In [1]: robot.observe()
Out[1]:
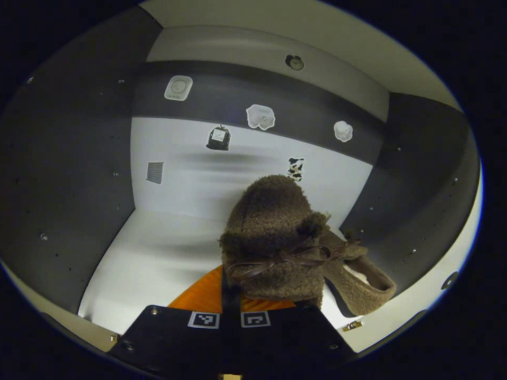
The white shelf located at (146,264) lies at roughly 18.5 centimeters from the camera.
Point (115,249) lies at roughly 17.6 centimeters from the camera.
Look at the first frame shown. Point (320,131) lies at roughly 26.0 centimeters from the camera.
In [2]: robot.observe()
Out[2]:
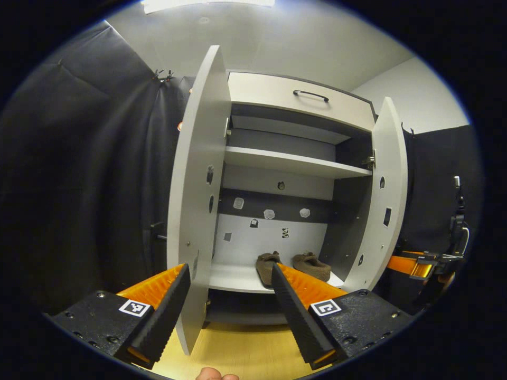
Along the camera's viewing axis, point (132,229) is 58.0 centimeters out.
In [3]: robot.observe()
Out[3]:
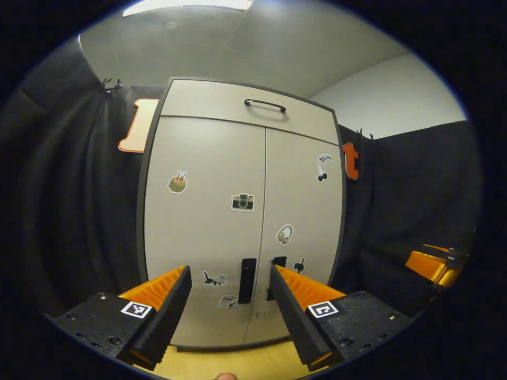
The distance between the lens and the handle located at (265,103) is 38.8 centimeters.
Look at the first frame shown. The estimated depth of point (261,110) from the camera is 22.5 centimeters.
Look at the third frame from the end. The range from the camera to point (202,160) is 25.1 centimeters.
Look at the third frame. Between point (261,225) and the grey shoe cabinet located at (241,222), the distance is 4.3 centimeters.
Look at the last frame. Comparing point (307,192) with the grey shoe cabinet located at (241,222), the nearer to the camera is the grey shoe cabinet located at (241,222).
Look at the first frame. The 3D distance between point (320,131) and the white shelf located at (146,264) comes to 36.2 centimeters.
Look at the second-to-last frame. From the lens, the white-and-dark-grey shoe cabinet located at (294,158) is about 44.8 centimeters away.
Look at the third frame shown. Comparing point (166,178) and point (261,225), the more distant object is point (261,225).
